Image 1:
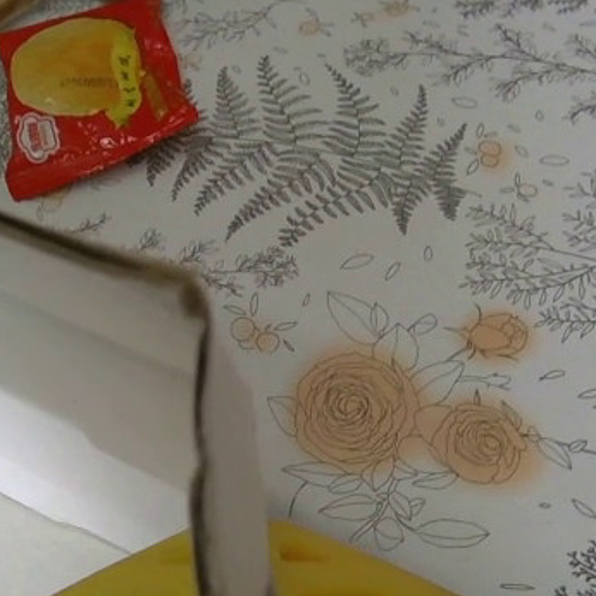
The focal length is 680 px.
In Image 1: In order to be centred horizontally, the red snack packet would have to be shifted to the right.
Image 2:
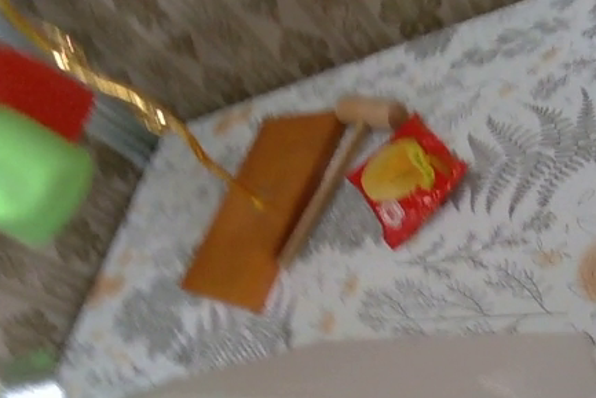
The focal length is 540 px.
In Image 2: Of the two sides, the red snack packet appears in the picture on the right.
